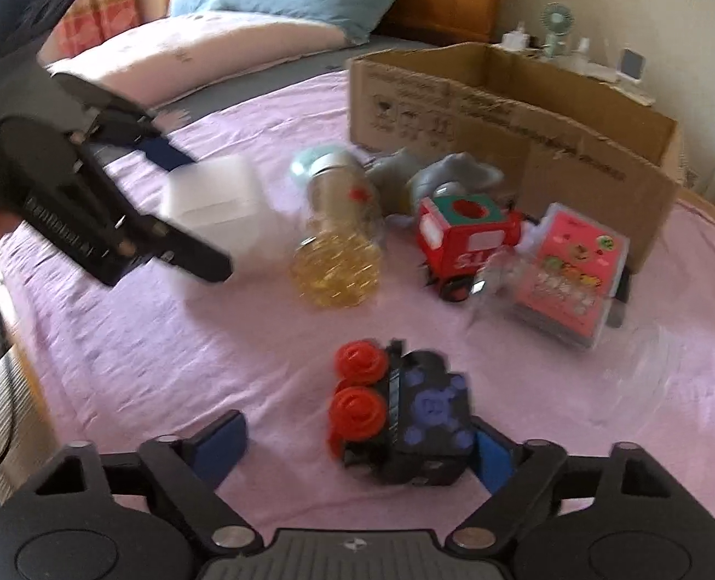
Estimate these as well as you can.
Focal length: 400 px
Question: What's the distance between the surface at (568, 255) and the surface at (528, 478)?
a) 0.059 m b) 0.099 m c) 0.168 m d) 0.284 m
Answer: c

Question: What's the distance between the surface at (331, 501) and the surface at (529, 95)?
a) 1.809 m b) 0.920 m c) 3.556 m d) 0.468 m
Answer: d

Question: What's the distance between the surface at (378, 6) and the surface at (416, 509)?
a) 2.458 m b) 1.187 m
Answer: b

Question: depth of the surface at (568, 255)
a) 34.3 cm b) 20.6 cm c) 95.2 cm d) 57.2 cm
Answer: b

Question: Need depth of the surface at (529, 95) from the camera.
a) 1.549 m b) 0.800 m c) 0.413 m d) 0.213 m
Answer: c

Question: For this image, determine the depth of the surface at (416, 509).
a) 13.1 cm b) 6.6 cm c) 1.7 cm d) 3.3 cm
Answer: a

